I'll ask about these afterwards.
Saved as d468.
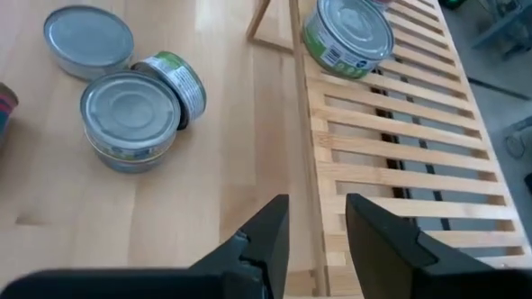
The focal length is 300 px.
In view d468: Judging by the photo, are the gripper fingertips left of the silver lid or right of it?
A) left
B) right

B)

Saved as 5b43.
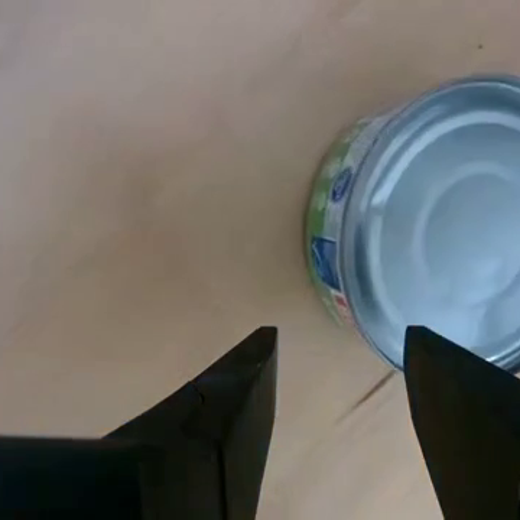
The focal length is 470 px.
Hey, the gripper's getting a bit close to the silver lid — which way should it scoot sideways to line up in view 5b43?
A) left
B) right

B)

